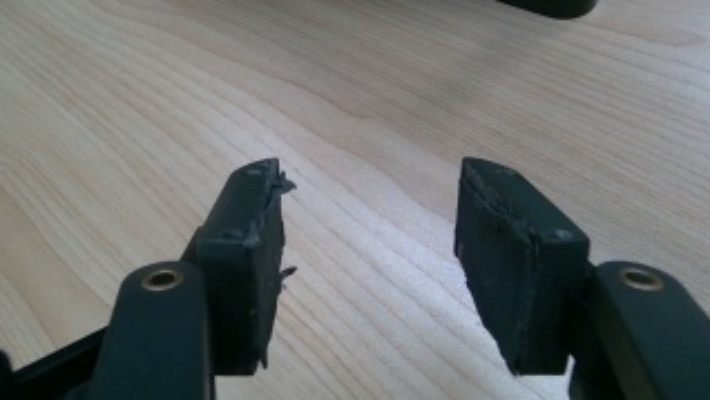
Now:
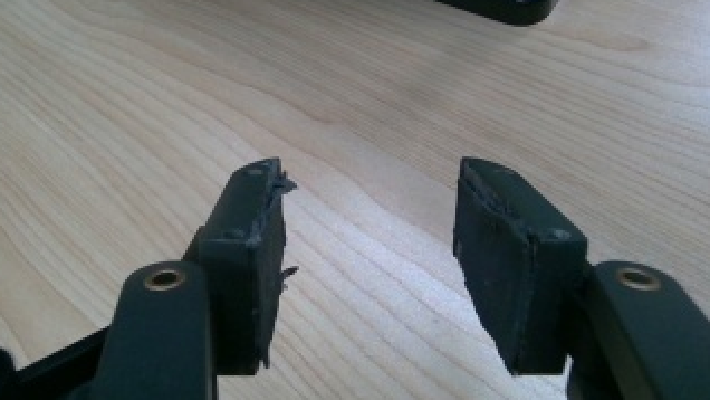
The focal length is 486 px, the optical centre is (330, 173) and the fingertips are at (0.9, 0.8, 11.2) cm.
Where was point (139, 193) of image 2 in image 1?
[168, 186]
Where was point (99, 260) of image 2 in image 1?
[128, 253]
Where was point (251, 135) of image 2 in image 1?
[283, 129]
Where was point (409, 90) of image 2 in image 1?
[448, 85]
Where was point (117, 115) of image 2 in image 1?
[146, 107]
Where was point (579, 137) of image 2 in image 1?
[628, 135]
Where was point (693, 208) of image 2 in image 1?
out of view
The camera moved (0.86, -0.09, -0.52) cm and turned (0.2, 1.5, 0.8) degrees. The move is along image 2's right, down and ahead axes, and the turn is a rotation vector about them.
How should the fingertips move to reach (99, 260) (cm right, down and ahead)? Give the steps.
In image 1: (128, 253)
Lens distortion: small, but the parallax is too slight for a reliable depth
Estimated depth ≈ 18.9 cm
Right of the camera = (x - centre x) * depth / focal length = (99 - 330) * 18.9 / 486 = -9.0 cm
Down from the camera = (y - centre y) * depth / focal length = (260 - 173) * 18.9 / 486 = 3.4 cm
Offset = (right, down, depth) - fingertips = (-9.0, 3.4, 18.9) - (0.9, 0.8, 11.2) = (-9.9, 2.6, 7.7) cm
Between the fingers? no
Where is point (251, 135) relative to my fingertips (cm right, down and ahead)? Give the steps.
In image 1: (283, 129)
Lens distortion: small
With the camera's turn undone = (283, 129) rotated by (-0.2, -1.5, -0.8) degrees = (270, 131)
Disparity in x = 270 - 251 = 19 px
Pixels from centre = 270 - 330 = -60 px
Depth = (focal length * move right - pixels from centre * move ahead) / disparity = (486 * 0.86 - (-60) * (-0.52)) / 19 = (417.96 - 31.2) / 19 = 386.76 / 19 = 20.4 cm
Right of the camera = (x - centre x) * depth / focal length = (251 - 330) * 20.4 / 486 = -3.3 cm
Down from the camera = (y - centre y) * depth / focal length = (135 - 173) * 20.4 / 486 = -1.6 cm
Offset = (right, down, depth) - fingertips = (-3.3, -1.6, 20.4) - (0.9, 0.8, 11.2) = (-4.2, -2.4, 9.2) cm
Between the fingers? no
